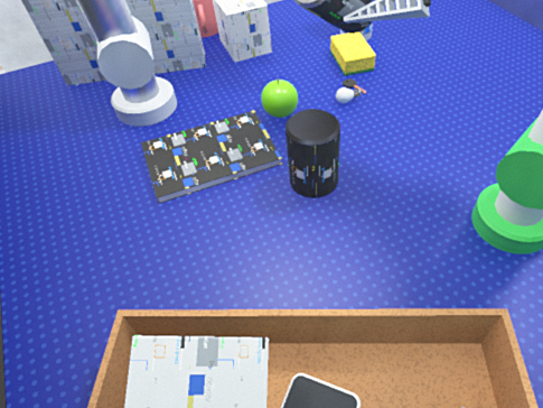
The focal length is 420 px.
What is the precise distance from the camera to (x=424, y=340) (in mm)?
455

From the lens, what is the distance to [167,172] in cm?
67.2

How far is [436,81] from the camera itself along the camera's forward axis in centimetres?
79.0

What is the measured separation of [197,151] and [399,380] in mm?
455

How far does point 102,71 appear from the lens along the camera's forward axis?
69.1 cm

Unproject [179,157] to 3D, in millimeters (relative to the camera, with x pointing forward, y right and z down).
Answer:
(692, -145, -73)

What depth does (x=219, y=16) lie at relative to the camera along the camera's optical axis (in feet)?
2.86

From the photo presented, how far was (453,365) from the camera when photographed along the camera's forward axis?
44.3cm

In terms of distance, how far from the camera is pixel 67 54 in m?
0.83

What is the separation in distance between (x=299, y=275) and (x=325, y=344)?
0.10 metres

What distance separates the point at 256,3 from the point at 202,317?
63.9 cm

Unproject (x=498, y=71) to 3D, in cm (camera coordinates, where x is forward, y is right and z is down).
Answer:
(79.5, 43.6, -25.4)

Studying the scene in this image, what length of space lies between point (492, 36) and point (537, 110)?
9.91 inches

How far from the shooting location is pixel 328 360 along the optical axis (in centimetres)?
46.2

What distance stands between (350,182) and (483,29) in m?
0.54

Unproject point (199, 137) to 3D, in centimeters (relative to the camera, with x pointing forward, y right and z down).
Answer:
(72.1, -11.8, -11.0)

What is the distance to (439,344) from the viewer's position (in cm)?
46.0
